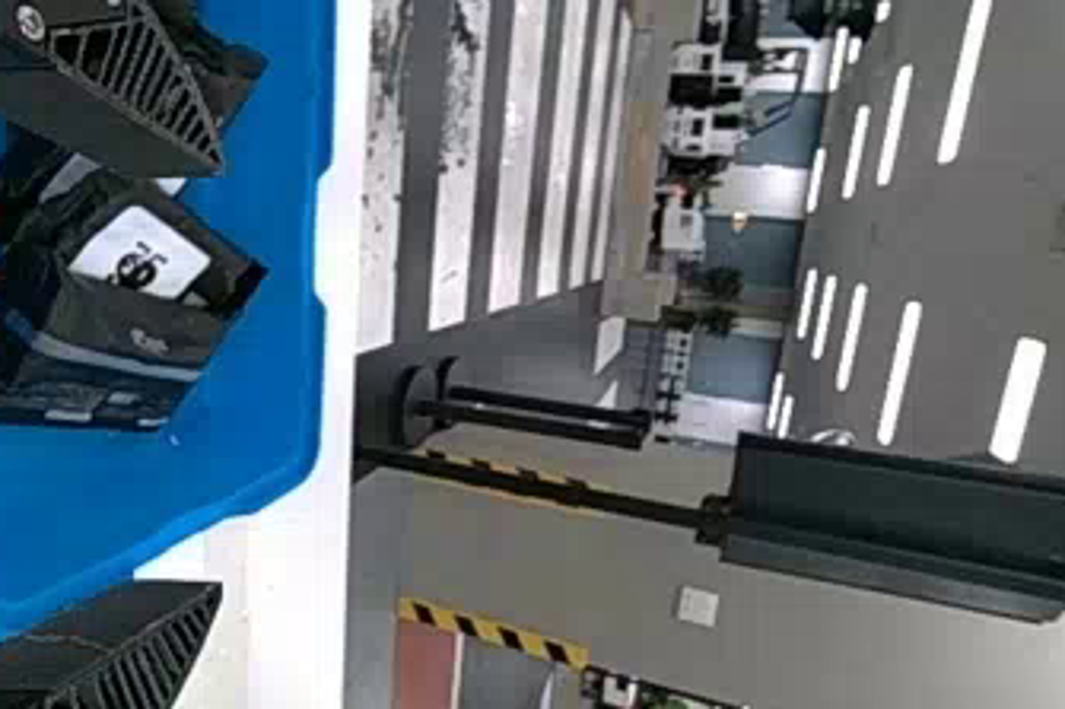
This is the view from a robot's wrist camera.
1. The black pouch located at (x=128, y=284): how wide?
~106 millimetres
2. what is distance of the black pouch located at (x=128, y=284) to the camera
~345 millimetres
